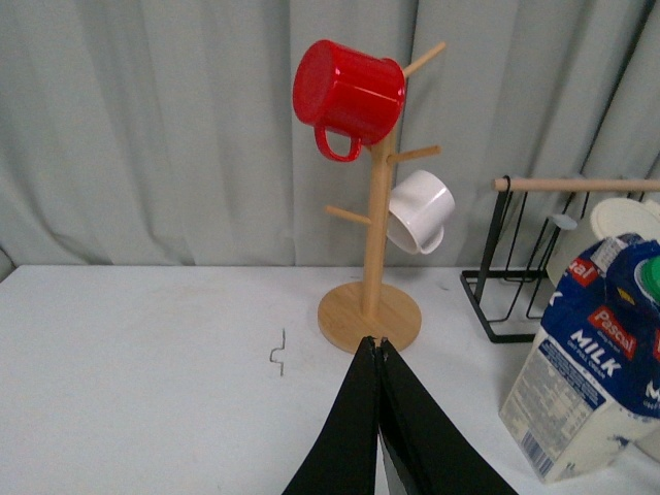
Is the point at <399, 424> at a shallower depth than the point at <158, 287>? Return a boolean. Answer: True
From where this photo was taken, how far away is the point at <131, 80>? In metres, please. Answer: 0.434 m
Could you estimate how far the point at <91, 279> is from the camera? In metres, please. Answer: 0.571 m
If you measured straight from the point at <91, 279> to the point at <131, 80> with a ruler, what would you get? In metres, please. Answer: 0.286 m
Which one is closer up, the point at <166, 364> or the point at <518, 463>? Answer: The point at <518, 463>
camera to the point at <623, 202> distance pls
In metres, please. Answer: 0.413 m
